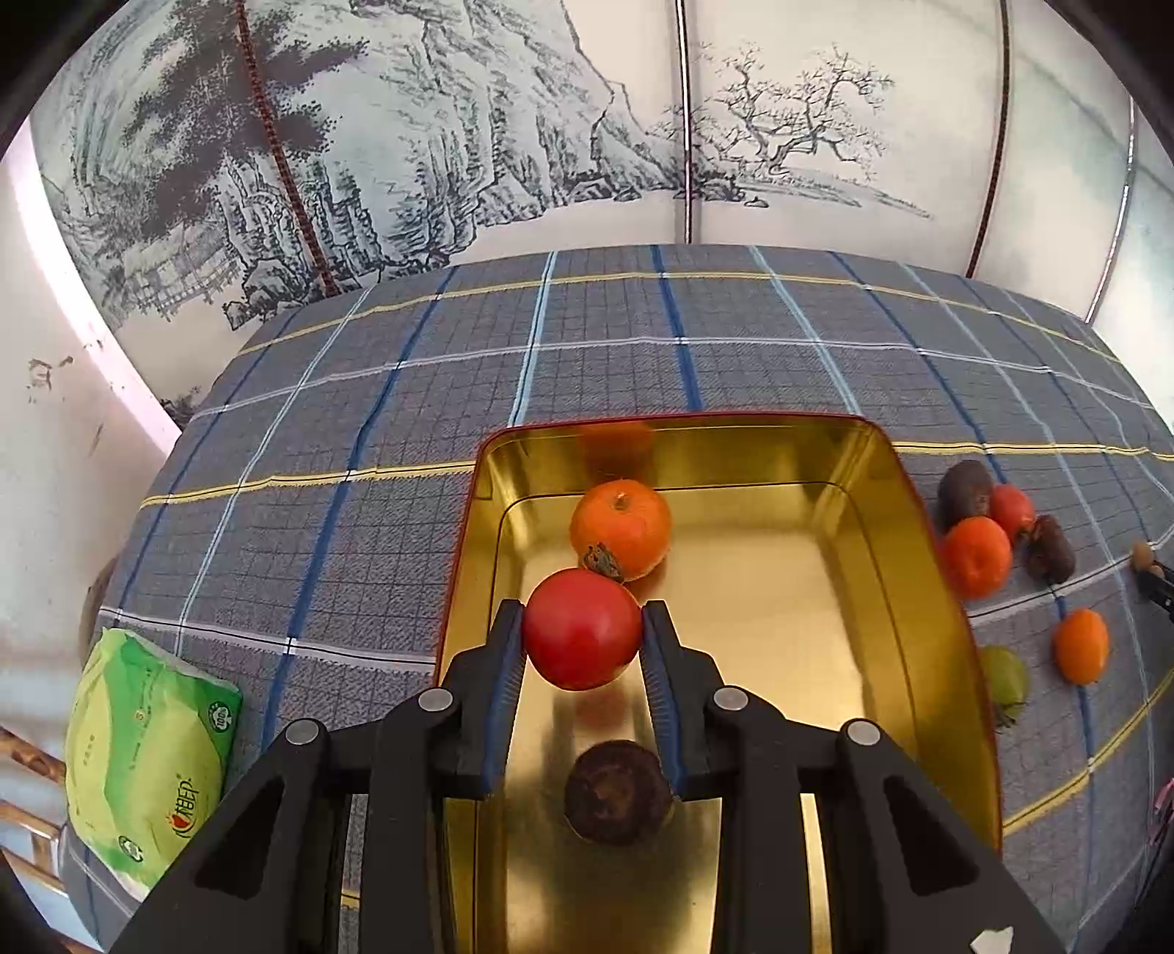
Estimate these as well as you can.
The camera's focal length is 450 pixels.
Is a left pan the correct fix for the gold tin tray at column 800, row 571 being off-centre?
No
To centre the gold tin tray at column 800, row 571 by trimming the frame, which side should I trim, left or right?
Left
Which of the red fruit at column 580, row 621 or the dark fruit at column 617, row 800 survives longer if the picture is cropped upward from its bottom?
The red fruit
